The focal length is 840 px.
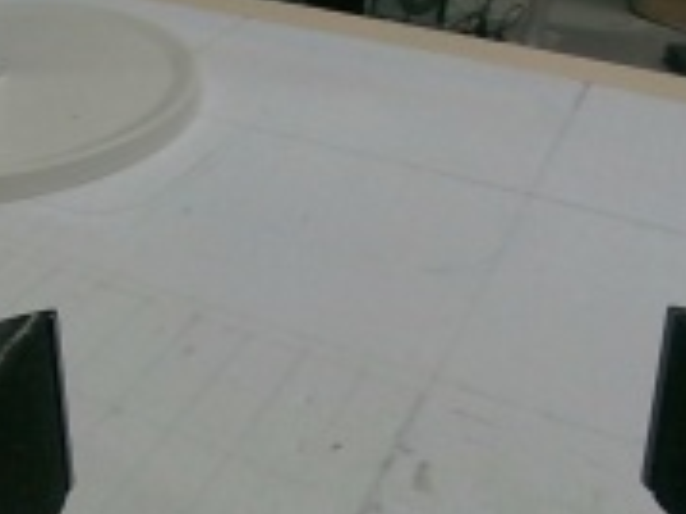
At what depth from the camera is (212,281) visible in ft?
0.944

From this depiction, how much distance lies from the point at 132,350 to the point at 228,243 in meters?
0.068

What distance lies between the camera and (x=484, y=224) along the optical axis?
331mm

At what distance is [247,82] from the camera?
43.2 cm

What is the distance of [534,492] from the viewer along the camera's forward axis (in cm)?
22.1

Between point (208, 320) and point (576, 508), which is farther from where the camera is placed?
point (208, 320)

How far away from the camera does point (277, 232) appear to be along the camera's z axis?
1.038 ft

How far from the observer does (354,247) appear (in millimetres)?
312

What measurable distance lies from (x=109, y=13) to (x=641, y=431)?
1.223 ft

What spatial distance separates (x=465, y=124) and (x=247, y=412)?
214mm

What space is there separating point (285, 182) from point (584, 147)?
14.0cm

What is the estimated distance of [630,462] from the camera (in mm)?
233

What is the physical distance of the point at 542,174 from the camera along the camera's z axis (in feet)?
1.203

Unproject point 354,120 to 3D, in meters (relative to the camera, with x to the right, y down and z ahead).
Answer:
(0.004, -0.063, 0.402)

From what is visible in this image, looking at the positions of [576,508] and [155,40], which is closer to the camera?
[576,508]

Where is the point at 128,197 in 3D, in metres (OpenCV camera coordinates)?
(-0.087, -0.024, 0.331)

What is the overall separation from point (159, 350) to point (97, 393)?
0.084 feet

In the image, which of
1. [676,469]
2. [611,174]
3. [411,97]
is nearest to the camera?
[676,469]

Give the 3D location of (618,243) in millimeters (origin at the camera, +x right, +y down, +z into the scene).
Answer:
(103, -4, 326)

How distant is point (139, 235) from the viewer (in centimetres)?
30.9

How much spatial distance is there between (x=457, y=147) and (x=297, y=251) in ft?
0.370

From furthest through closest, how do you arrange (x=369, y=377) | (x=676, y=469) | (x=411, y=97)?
(x=411, y=97) → (x=369, y=377) → (x=676, y=469)

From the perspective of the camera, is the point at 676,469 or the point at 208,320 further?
the point at 208,320
